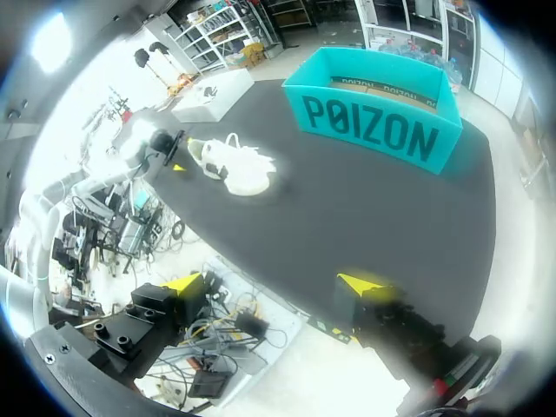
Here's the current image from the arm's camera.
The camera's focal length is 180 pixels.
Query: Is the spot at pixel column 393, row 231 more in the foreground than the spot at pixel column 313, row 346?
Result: yes
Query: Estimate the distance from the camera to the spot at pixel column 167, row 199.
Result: ~624 mm
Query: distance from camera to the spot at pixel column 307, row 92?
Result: ~339 mm
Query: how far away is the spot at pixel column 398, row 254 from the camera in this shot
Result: ~284 mm
